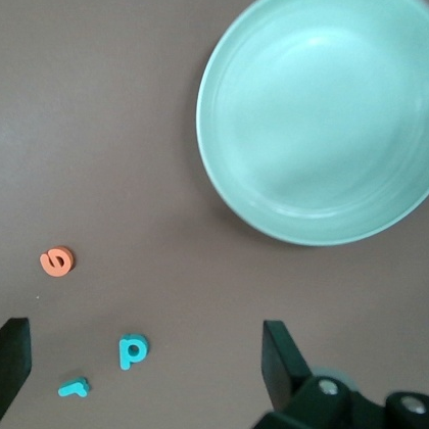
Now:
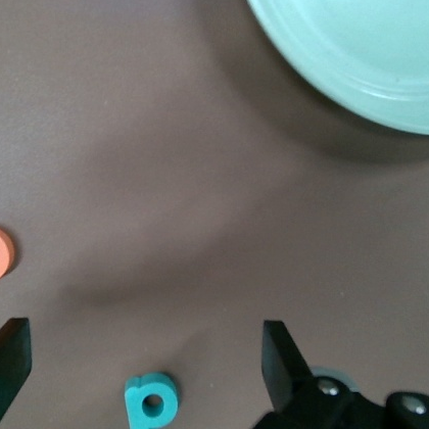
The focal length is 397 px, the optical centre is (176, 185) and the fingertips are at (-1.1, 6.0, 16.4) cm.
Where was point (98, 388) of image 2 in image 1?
[106, 336]
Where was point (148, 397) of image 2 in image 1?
[131, 346]
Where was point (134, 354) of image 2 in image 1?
[128, 322]
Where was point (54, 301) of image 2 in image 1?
[91, 289]
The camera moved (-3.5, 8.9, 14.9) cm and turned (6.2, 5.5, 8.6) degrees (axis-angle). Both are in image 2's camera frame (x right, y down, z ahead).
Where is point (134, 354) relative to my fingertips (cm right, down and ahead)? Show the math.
In image 1: (128, 322)
Lens distortion: small
With the camera's turn undone = (128, 322) rotated by (-6.2, -5.5, -8.6) degrees = (112, 383)
Parallax in y = 383 − 354 = 29 px
Pixels from centre = 383 − 185 = 198 px
Depth = (focal length × move down − pixels from centre × move ahead) ÷ parallax = (397 × 8.9 − 198 × 14.9) ÷ 29 = (3533.3 − 2950.2) ÷ 29 = 583.1 ÷ 29 = 20.1 cm
Right of the camera = (x − centre x) × depth ÷ focal length = (134 − 176) × 20.1 ÷ 397 = -2.1 cm
Down from the camera = (y − centre y) × depth ÷ focal length = (354 − 185) × 20.1 ÷ 397 = 8.6 cm
Offset = (right, down, depth) − fingertips = (-2.1, 8.6, 20.1) − (-1.1, 6.0, 16.4) = (-1.0, 2.6, 3.7) cm
Is that point where the fingertips would close? no
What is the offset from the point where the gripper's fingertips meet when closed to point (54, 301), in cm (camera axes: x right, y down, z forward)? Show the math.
In image 1: (91, 289)
Lens distortion: small
With the camera's turn undone = (91, 289) rotated by (-6.2, -5.5, -8.6) degrees = (67, 355)
Parallax in y = 355 − 301 = 54 px
Pixels from centre = 355 − 185 = 170 px
Depth = (focal length × move down − pixels from centre × move ahead) ÷ parallax = (397 × 8.9 − 170 × 14.9) ÷ 54 = (3533.3 − 2533) ÷ 54 = 1000.3 ÷ 54 = 18.5 cm
Right of the camera = (x − centre x) × depth ÷ focal length = (54 − 176) × 18.5 ÷ 397 = -5.7 cm
Down from the camera = (y − centre y) × depth ÷ focal length = (301 − 185) × 18.5 ÷ 397 = 5.4 cm
Offset = (right, down, depth) − fingertips = (-5.7, 5.4, 18.5) − (-1.1, 6.0, 16.4) = (-4.6, -0.6, 2.1) cm
Is that point where the fingertips would close? no
